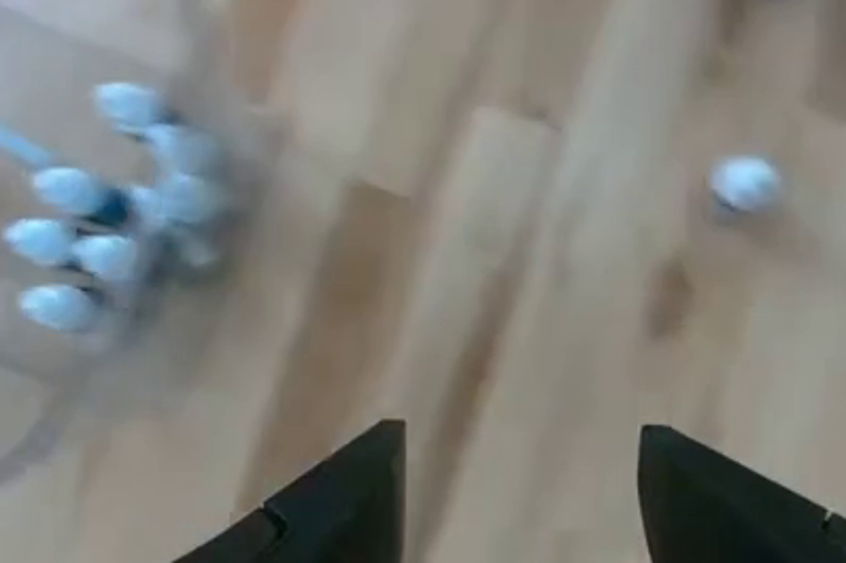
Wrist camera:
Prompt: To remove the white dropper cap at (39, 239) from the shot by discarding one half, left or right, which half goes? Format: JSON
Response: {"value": "left"}

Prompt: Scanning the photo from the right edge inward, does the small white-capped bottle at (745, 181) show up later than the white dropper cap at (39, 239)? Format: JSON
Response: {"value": "no"}

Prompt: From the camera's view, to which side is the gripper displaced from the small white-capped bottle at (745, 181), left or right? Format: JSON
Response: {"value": "left"}

